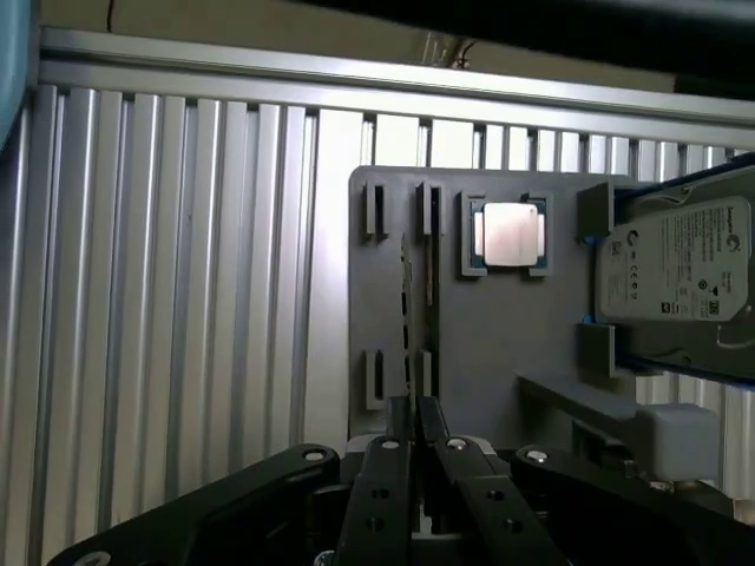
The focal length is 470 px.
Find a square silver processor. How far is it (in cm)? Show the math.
Location: (510, 229)
Edge pixels: (474, 234), (544, 234)
Apparent span = 544 - 474 = 70 px
Physical span: about 4.9 cm
Depth = focal length * physical span / apparent span = 470 * 4.9 / 70 = 32.9 cm
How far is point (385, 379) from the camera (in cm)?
31.2
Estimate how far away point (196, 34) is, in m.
0.318
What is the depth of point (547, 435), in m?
0.326
